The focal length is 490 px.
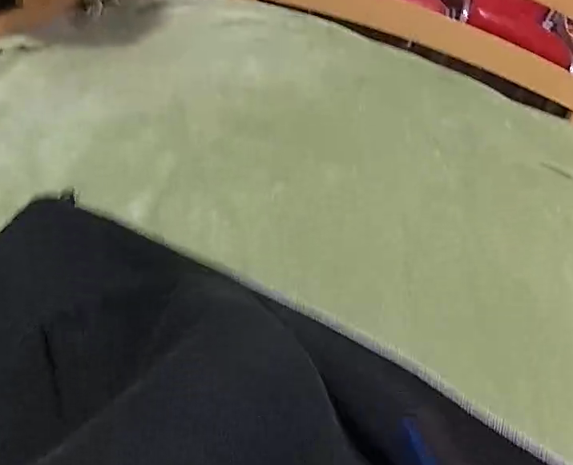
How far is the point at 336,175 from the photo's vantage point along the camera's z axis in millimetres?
466

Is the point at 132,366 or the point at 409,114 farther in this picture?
the point at 409,114

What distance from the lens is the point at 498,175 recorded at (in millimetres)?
559

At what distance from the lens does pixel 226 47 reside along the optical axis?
0.66m

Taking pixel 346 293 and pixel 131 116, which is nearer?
pixel 346 293

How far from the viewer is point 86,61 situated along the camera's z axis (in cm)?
55.9

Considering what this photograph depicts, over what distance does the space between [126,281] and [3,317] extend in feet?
0.26

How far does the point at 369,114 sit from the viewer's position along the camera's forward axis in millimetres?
590

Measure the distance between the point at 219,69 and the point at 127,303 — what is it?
0.41 meters

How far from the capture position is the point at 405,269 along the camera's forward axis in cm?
38.3

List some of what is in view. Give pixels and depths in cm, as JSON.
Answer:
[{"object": "green bed cover", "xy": [374, 187], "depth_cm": 46.5}]

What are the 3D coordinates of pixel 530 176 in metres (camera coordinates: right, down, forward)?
(0.314, -0.080, 0.583)

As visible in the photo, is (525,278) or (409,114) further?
(409,114)

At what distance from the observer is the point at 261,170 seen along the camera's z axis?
44.3 cm

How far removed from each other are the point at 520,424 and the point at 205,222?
27.1 cm

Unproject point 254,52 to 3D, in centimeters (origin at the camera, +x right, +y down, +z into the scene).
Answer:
(-4.4, -25.3, 65.9)

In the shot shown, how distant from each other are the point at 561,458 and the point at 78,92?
0.56m

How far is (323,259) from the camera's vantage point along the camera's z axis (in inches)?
14.56
